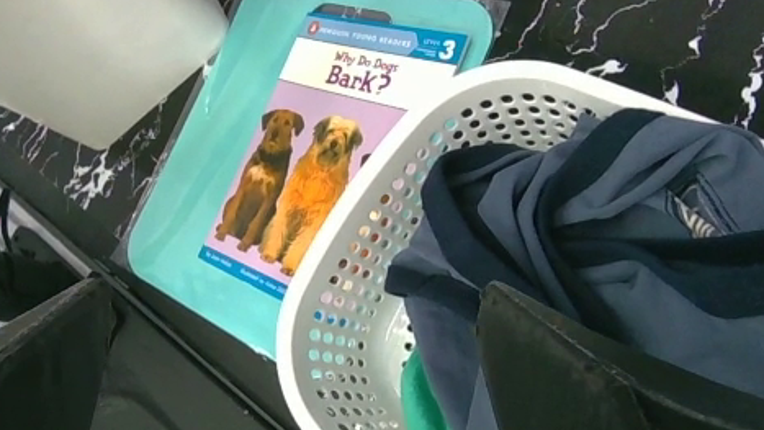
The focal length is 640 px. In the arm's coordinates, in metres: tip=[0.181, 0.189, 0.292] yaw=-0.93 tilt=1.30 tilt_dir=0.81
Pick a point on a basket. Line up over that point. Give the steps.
Basket: pixel (331, 293)
Spot straight below the gripper: (548, 396)
Error right in the picture ≈ -0.105 m
Error up in the picture ≈ 0.061 m
Picture right, in the arm's axes = (cos(yaw), sin(yaw)) = (cos(-0.93), sin(-0.93)) = (0.598, -0.802)
Picture up, in the arm's axes = (-sin(yaw), cos(yaw)) = (0.802, 0.598)
Move = error right × picture right + error up × picture up = -0.105 × (0.598, -0.802) + 0.061 × (0.802, 0.598) = (-0.014, 0.121) m
Target = tip + move = (0.181, 0.189) + (-0.014, 0.121) = (0.167, 0.310) m
Distance to move = √((-0.014)² + 0.121²) = 0.122 m
Lined up before the move (within 0.02 m)? 0.122 ≥ 0.02, so no
